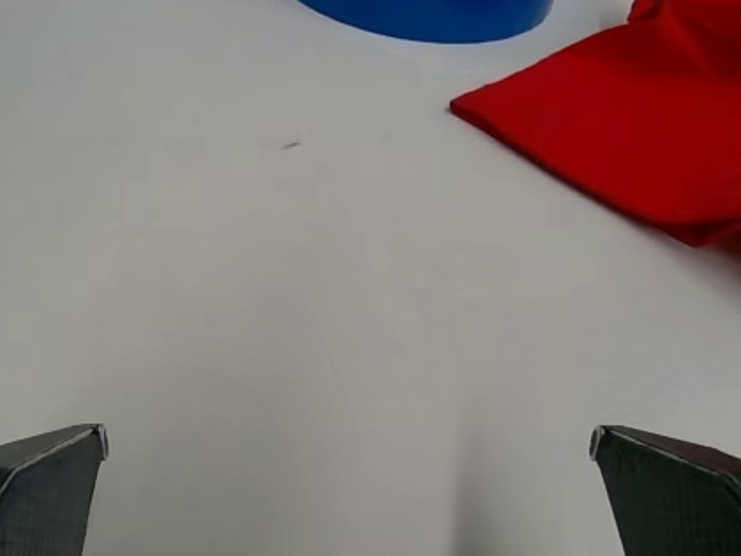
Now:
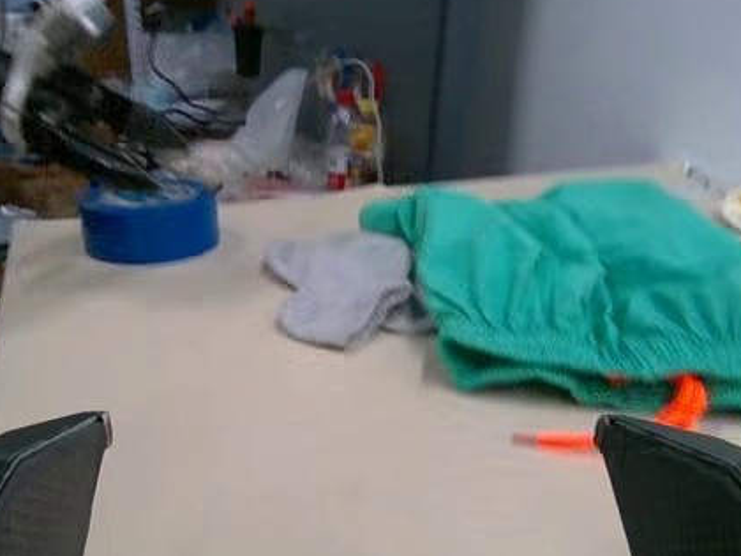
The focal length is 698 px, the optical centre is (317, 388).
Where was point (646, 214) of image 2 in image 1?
out of view
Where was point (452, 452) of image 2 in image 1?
out of view
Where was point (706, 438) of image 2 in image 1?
on the gripper
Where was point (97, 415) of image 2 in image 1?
on the gripper
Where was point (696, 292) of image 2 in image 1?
out of view
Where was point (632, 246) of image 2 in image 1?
out of view
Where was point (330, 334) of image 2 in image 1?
out of view
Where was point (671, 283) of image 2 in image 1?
out of view
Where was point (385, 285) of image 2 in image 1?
out of view
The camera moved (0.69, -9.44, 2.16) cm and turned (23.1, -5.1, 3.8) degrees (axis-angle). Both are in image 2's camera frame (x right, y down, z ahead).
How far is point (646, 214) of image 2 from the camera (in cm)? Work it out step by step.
Same point in image 1: out of view, so can't triangulate
Depth ≈ 50.1 cm
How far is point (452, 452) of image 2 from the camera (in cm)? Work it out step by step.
Same point in image 1: out of view, so can't triangulate
Depth ≈ 32.9 cm
